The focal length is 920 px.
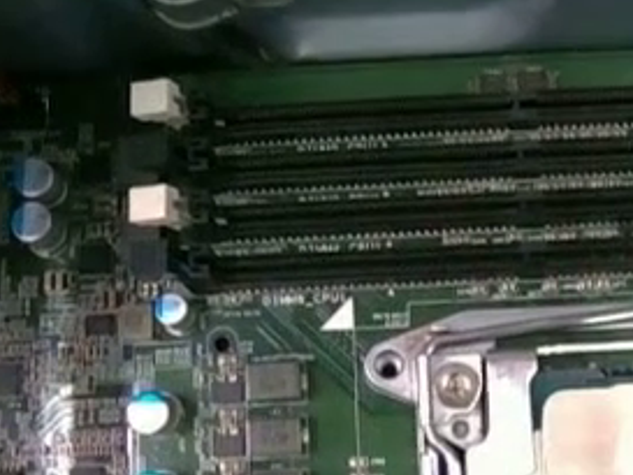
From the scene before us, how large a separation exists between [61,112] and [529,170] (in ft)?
0.31

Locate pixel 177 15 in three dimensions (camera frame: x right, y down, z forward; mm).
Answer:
(-25, -40, 176)

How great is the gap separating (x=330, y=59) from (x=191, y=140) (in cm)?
3.6

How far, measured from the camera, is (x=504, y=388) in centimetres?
16.5

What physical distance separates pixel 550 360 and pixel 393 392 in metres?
0.03

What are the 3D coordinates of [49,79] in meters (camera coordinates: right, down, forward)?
(-0.054, -0.032, 0.198)

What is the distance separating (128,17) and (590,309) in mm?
102

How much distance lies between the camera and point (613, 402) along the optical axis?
0.529 ft

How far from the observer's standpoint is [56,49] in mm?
188

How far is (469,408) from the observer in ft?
0.55

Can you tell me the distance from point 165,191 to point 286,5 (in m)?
0.04

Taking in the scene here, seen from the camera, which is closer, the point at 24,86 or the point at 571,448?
the point at 571,448

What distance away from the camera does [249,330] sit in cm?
17.9

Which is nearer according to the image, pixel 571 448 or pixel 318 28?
pixel 571 448

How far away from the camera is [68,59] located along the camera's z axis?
0.632ft

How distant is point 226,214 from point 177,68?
35mm

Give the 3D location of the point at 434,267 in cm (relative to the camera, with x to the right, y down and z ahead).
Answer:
(2.3, 0.6, 17.8)

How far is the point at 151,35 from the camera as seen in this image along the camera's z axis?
185 millimetres

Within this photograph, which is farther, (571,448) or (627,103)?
(627,103)

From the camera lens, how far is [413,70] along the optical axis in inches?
7.46

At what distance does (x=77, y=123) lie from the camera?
0.639 feet
